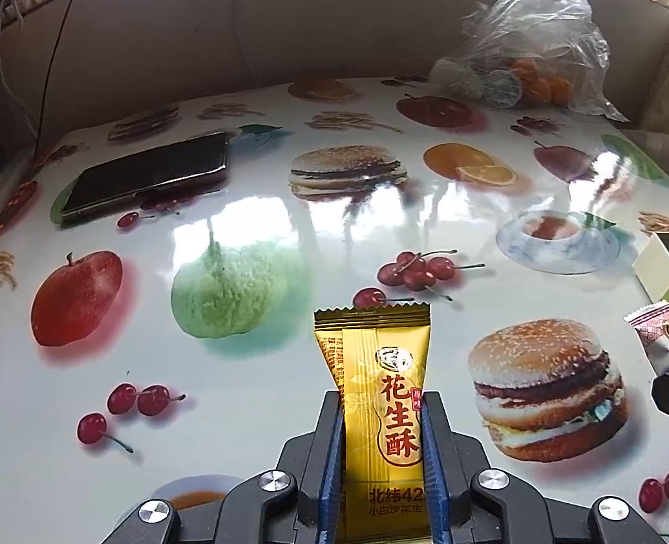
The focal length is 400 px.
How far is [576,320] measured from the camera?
8.18 inches

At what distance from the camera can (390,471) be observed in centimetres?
9.6

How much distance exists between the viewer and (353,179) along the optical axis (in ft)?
0.998

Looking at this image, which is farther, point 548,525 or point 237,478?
point 237,478

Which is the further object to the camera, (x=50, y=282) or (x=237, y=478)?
(x=50, y=282)

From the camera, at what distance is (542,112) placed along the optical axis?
41.0cm

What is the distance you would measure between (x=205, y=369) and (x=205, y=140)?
0.751 ft

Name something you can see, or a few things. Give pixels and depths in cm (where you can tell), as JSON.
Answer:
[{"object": "gold peanut-candy packet", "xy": [378, 387], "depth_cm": 11.1}, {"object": "dark phone", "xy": [148, 174], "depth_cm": 31.4}, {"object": "white packet", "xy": [662, 339], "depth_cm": 12.1}, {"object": "clear plastic bag", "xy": [536, 38]}, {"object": "box", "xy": [656, 264], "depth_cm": 20.3}]

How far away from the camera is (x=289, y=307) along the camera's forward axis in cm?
22.3

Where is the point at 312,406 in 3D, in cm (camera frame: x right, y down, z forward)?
(-1.1, 6.4, 18.2)

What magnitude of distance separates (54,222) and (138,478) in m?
0.256

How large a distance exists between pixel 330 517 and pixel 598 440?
0.163m

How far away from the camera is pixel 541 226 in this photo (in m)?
0.265

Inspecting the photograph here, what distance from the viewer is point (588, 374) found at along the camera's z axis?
0.600ft

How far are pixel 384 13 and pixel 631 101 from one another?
1.607 feet

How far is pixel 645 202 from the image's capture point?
0.292m

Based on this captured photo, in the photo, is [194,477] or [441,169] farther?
[441,169]

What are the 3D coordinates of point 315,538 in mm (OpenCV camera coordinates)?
(-5, 51, 65)
